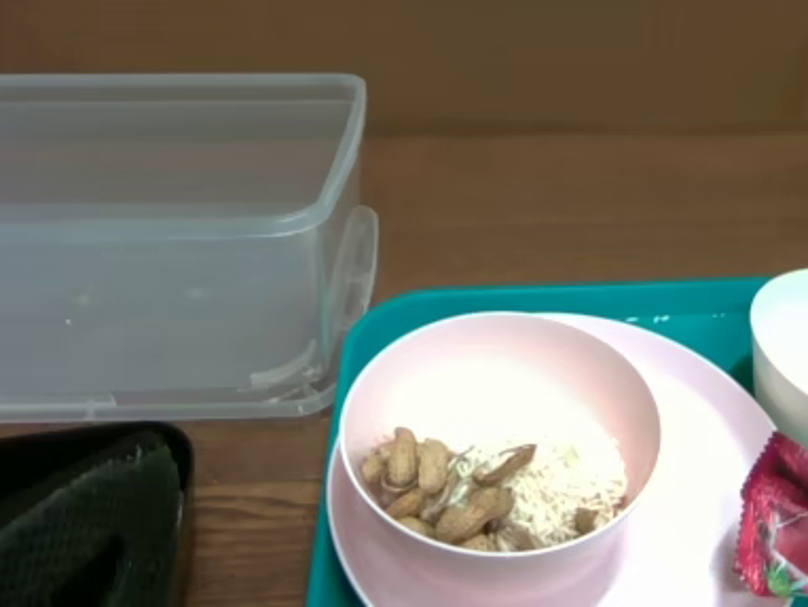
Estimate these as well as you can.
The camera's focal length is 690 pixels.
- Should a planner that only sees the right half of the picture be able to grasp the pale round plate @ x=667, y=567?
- Yes.
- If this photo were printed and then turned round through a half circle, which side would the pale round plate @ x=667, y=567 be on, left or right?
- Left.
